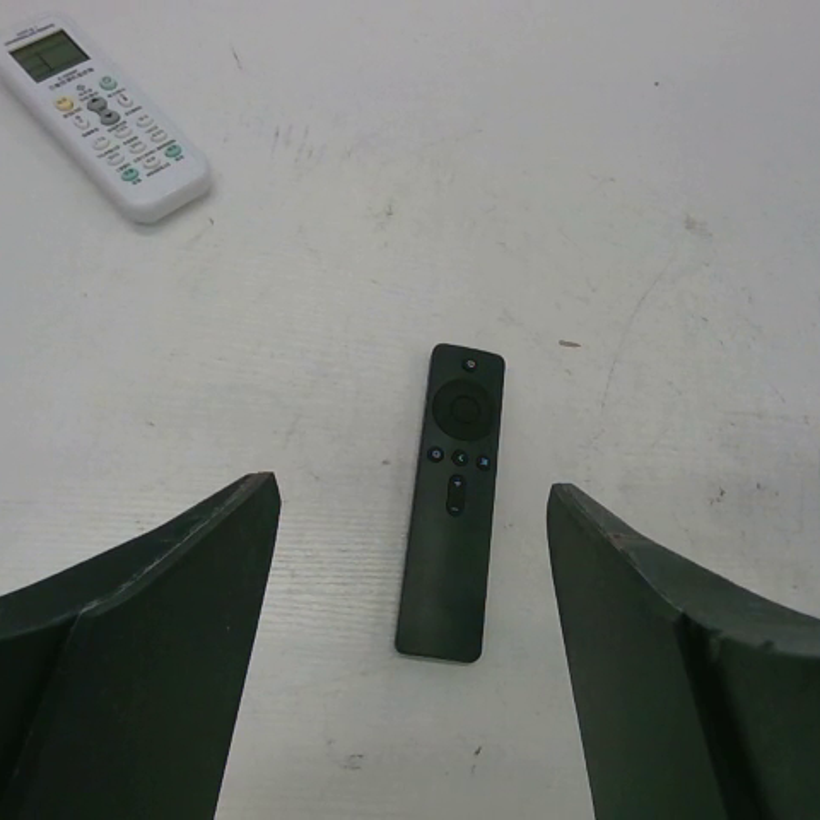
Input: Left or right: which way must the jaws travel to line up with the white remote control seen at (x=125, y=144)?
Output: Left, no doubt.
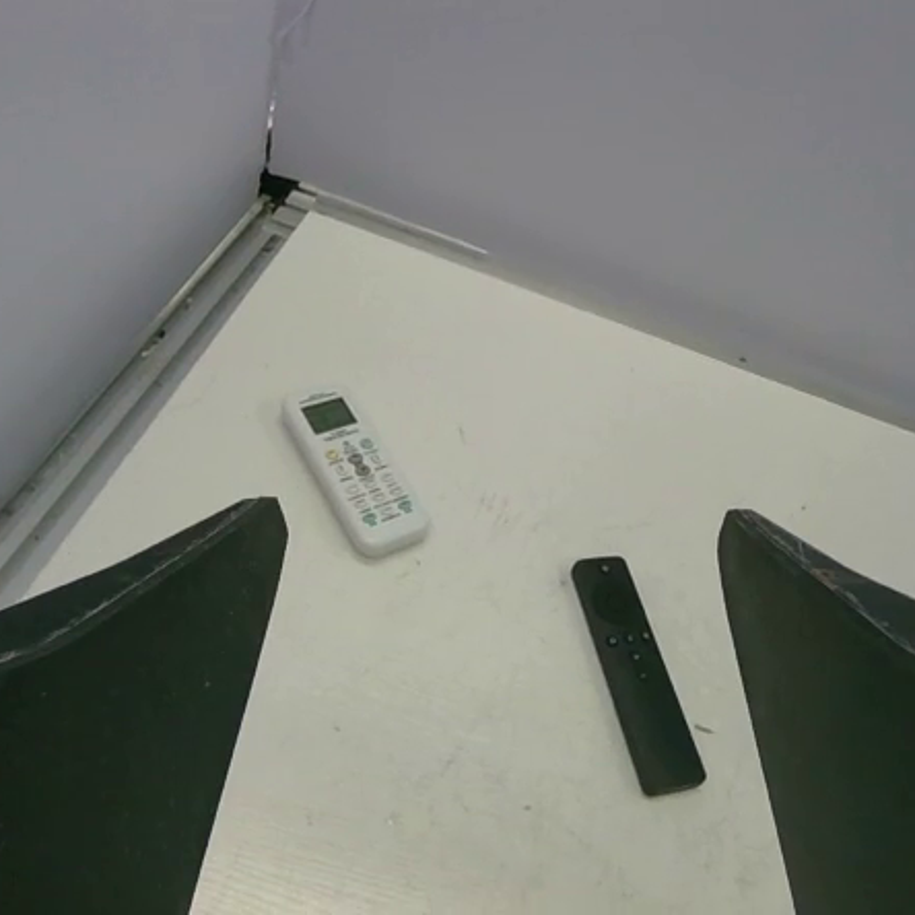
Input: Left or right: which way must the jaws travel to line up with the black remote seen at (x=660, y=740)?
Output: Right, no doubt.
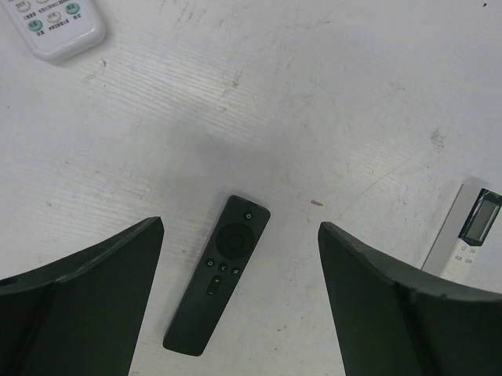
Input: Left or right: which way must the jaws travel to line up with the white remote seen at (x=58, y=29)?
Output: Left, no doubt.
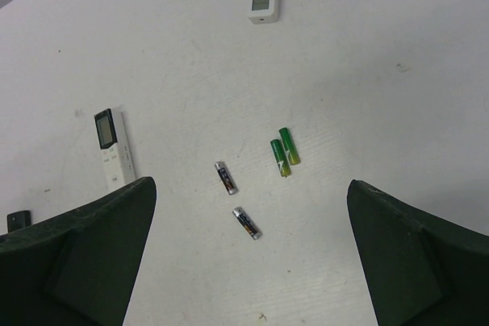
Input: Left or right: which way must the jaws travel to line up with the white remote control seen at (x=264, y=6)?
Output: Right, no doubt.
